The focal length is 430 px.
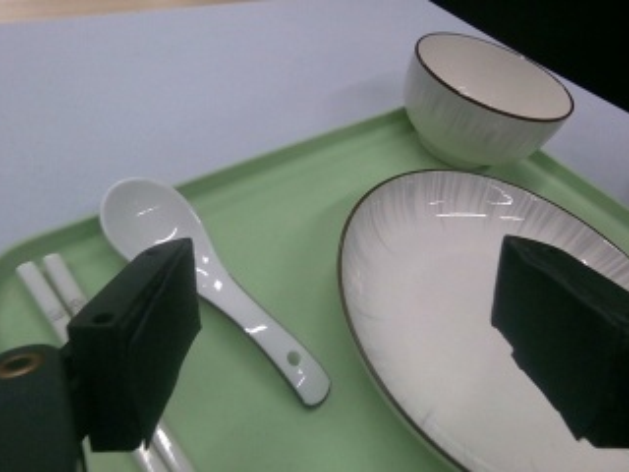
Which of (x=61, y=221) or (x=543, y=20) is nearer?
(x=61, y=221)

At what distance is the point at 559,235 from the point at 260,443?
0.211 metres

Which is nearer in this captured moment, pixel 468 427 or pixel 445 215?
pixel 468 427

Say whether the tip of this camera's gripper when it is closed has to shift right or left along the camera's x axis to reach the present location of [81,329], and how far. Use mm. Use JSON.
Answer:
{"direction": "left", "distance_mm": 42}

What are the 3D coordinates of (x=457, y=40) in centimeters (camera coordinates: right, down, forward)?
(11.1, -15.2, 33.1)

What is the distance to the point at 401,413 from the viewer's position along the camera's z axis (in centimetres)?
15.9

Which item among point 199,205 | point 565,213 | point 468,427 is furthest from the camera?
point 565,213

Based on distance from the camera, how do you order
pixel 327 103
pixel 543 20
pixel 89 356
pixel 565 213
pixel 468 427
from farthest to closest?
pixel 543 20 > pixel 327 103 > pixel 565 213 > pixel 468 427 > pixel 89 356

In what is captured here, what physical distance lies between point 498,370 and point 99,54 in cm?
32.9

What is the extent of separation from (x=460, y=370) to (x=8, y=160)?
25.7 cm

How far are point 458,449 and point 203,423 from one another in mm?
106

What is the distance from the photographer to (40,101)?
255 mm

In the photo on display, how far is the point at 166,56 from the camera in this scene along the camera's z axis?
325 millimetres

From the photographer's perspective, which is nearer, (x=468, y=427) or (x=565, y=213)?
(x=468, y=427)

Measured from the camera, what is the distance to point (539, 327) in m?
0.084

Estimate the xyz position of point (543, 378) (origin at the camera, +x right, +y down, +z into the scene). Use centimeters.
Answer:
(4.4, 2.7, 8.3)

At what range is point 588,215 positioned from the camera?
32.8 centimetres

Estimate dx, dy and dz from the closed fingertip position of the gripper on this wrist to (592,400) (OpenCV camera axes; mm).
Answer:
(38, 21, -42)

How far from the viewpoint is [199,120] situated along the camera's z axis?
28.5 centimetres

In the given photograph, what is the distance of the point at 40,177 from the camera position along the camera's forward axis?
0.219m

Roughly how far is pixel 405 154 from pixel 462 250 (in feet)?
0.302

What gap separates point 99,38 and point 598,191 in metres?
0.401

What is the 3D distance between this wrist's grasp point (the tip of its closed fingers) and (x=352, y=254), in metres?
0.103

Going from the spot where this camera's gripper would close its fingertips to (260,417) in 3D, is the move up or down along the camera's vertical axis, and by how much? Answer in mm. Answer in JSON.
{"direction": "down", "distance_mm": 65}

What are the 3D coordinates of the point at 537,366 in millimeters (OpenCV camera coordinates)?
(44, 26, 84)

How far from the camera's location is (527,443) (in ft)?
0.625

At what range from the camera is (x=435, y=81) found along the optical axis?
26.5 centimetres
